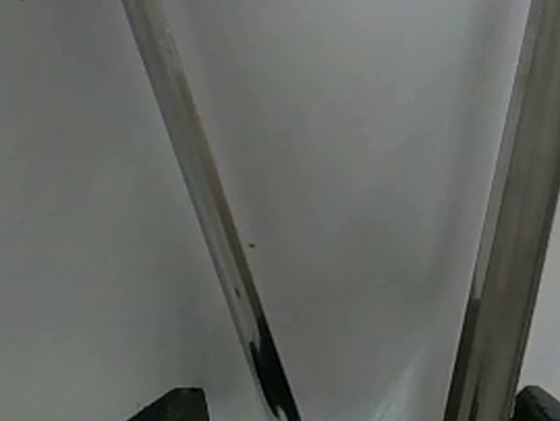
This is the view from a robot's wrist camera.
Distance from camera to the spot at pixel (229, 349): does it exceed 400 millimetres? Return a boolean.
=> false
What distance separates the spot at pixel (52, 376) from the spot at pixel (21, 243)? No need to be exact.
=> The distance separating the spot at pixel (52, 376) and the spot at pixel (21, 243) is roughly 24 millimetres.
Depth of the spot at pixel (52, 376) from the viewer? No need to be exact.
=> The estimated depth of the spot at pixel (52, 376) from the camera is 145 millimetres.
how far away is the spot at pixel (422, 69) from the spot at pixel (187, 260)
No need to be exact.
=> The spot at pixel (187, 260) and the spot at pixel (422, 69) are 57 millimetres apart.
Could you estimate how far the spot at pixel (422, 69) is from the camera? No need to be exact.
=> From the lens, the spot at pixel (422, 69) is about 156 millimetres away.
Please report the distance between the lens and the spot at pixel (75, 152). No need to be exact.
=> The spot at pixel (75, 152) sits 141 millimetres from the camera.
